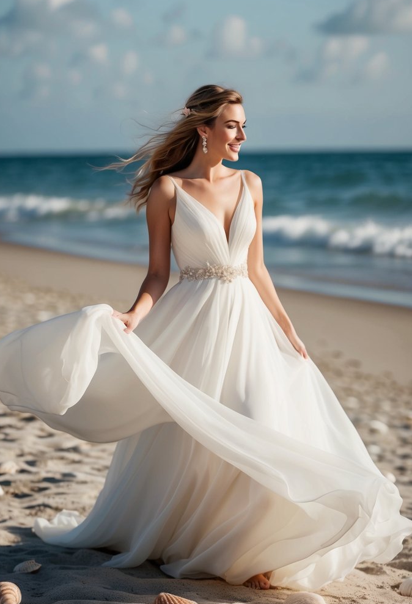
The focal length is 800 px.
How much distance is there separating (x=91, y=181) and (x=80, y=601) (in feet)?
140

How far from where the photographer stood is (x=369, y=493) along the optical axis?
313cm

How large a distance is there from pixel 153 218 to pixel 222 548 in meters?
1.57

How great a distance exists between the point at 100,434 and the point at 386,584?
1550 mm

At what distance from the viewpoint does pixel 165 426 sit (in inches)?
149

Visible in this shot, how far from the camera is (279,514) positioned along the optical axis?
331 cm

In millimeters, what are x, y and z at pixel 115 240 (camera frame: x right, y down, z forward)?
(-2455, -1655, 21610)

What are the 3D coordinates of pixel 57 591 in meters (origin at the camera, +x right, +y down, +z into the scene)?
(-0.62, 1.22, 3.38)

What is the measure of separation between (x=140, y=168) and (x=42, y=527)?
1.97 m

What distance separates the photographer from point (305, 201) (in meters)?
28.4

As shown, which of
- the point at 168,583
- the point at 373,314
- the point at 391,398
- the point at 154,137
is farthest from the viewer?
the point at 373,314

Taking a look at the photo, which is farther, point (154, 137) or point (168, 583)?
point (154, 137)

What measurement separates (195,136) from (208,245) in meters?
0.64

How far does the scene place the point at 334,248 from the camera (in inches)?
795

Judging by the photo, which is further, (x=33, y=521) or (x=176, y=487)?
(x=33, y=521)

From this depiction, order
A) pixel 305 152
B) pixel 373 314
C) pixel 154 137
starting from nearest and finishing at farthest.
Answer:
pixel 154 137 → pixel 373 314 → pixel 305 152

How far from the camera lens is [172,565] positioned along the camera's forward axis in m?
3.68

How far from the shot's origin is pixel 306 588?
360cm

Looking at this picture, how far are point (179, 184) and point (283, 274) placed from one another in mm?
11436

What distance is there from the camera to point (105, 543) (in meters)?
4.00

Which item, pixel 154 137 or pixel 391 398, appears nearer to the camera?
pixel 154 137

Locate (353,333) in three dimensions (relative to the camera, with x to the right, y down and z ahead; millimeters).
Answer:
(1914, 413, 10410)

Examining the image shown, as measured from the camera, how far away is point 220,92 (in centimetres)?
395
